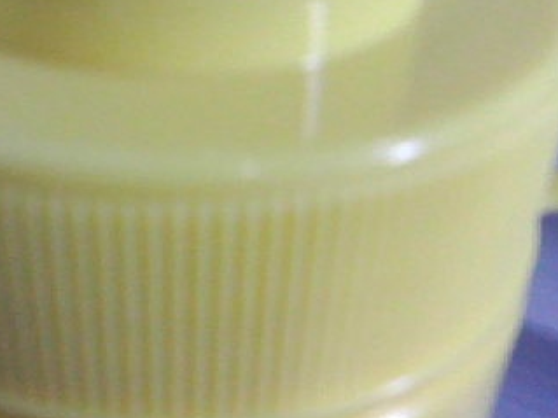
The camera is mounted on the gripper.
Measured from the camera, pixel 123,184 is 0.05m away.
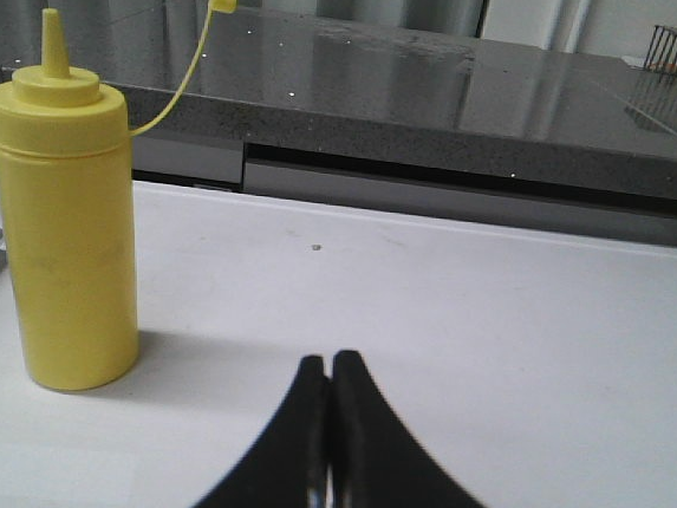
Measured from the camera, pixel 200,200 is 0.56m away.
